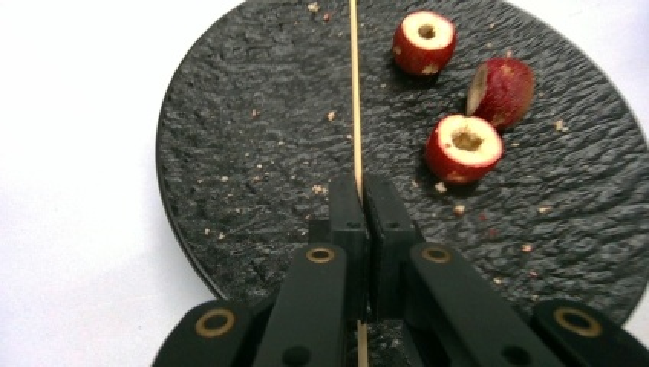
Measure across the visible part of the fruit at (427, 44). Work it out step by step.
Real size ≈ 2.9 cm
Edge pixels: (396, 34), (452, 53)
Size in pixels = √((452 - 396)² + (53 - 34)²) = 59 px
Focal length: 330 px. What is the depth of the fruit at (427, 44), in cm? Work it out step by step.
Depth = focal length × real size / size in pixels = 330 × 2.9 / 59 = 16.2 cm
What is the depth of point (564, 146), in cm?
15.2
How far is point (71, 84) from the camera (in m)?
0.167
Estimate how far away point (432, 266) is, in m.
0.067
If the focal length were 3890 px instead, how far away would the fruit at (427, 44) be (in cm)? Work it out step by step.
Depth = focal length × real size / size in pixels = 3890 × 2.9 / 59 = 191.2 cm
